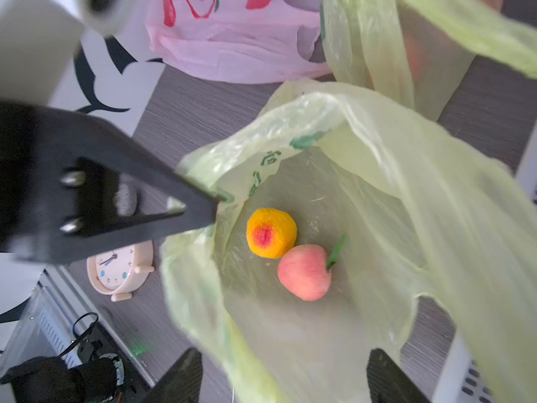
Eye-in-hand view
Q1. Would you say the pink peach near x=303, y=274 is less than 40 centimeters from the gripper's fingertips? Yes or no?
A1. yes

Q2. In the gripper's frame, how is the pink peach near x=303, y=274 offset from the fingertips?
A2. right by 1.1 centimeters, then down by 9.2 centimeters, then forward by 16.8 centimeters

